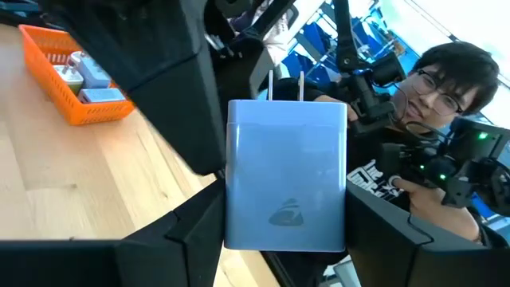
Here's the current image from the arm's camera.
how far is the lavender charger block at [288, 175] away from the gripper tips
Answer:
about 18 millimetres
